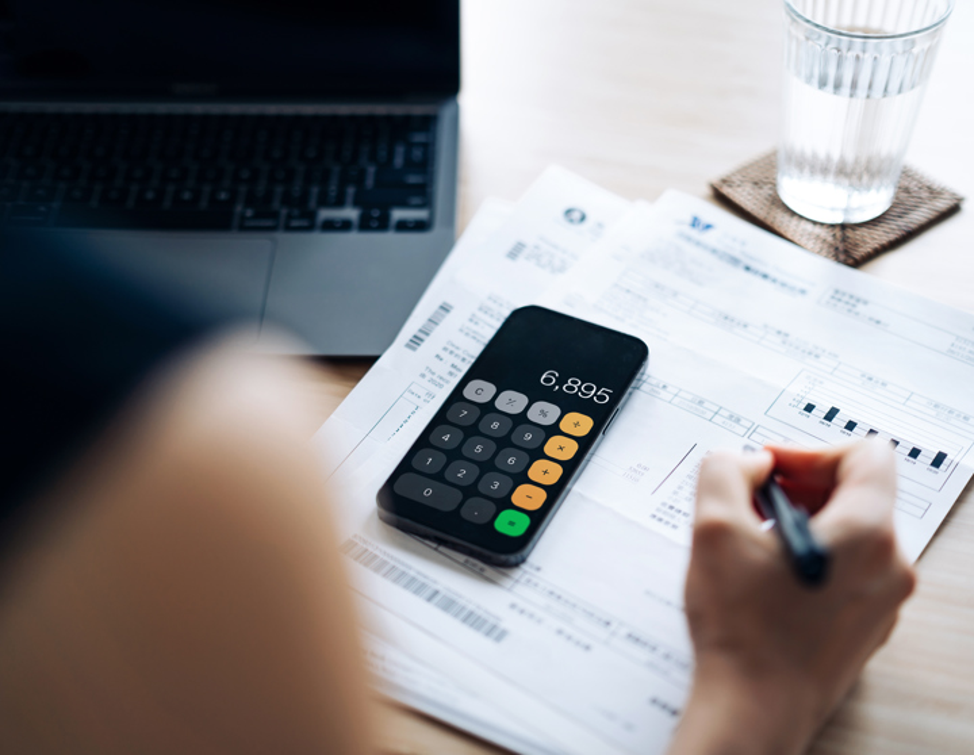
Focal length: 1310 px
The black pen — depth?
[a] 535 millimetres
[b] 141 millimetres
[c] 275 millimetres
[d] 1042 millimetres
a

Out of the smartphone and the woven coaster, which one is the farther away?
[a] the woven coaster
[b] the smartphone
a

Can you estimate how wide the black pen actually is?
12 millimetres

